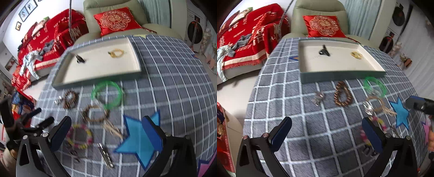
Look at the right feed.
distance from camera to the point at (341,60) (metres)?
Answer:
Approx. 0.27 metres
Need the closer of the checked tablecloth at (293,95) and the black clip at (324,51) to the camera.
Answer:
The checked tablecloth
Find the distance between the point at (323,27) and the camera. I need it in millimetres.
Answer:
Approx. 652 millimetres
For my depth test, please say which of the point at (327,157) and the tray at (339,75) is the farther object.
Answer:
The tray at (339,75)
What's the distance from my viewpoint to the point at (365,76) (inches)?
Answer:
Approx. 9 inches
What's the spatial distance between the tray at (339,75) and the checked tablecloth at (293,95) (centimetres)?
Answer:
Approx. 11 centimetres
